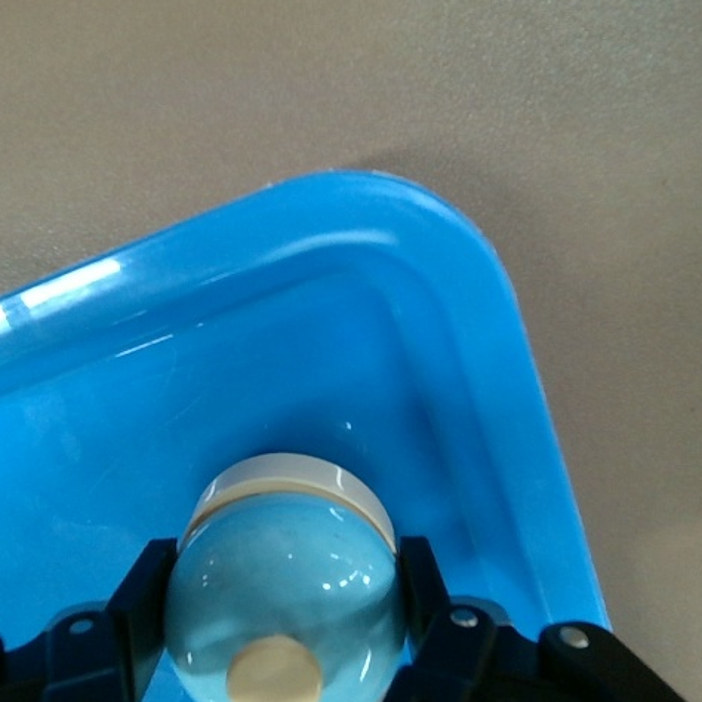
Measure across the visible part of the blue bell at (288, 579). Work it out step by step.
True span ≈ 5.3 cm
Edge pixels: (169, 579), (399, 579)
Span in the image = 399 - 169 = 230 px
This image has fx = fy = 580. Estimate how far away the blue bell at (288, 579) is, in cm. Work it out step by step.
Distance from the camera = focal length · true span / span in the image = 580 · 5.3 / 230 = 13.4 cm
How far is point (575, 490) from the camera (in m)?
0.16
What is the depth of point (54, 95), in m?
0.14
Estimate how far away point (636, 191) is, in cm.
13.9
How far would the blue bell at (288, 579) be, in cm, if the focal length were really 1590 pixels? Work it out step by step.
Distance from the camera = focal length · true span / span in the image = 1590 · 5.3 / 230 = 36.6 cm
